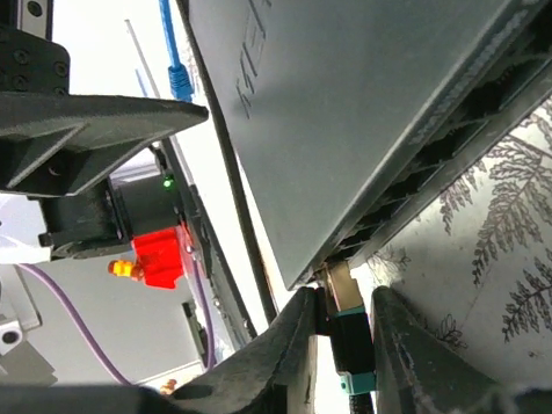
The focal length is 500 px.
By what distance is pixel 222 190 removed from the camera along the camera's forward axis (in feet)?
1.20

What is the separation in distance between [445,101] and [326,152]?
0.113ft

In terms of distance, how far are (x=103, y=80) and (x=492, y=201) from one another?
32.17 inches

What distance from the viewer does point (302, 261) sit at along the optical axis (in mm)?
125

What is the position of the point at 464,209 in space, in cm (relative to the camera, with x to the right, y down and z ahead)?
(3.8, 0.0, 9.8)

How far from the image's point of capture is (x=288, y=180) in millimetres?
117

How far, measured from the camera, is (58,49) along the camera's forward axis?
0.711 feet

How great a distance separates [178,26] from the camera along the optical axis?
0.35m

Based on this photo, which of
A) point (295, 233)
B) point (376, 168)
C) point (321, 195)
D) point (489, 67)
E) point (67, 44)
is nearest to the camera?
point (489, 67)

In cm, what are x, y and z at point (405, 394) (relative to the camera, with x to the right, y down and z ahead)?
(1.8, 2.7, 6.8)

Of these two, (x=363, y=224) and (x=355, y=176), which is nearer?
(x=355, y=176)

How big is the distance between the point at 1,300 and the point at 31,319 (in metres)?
0.06

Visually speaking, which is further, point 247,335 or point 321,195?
point 247,335

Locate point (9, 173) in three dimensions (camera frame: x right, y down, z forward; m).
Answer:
(-0.092, -0.011, 0.192)

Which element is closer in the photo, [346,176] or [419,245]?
[346,176]

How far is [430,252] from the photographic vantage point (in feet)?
0.38

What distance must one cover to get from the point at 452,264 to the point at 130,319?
2226 mm

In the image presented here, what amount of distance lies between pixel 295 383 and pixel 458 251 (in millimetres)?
49

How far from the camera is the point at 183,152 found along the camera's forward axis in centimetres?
52.1

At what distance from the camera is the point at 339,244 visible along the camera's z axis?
0.396 ft

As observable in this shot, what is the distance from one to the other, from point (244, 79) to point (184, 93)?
0.793 feet

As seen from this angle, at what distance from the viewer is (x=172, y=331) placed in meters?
2.28

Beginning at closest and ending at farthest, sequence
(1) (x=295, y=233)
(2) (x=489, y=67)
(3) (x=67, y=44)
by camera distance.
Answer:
(2) (x=489, y=67), (1) (x=295, y=233), (3) (x=67, y=44)
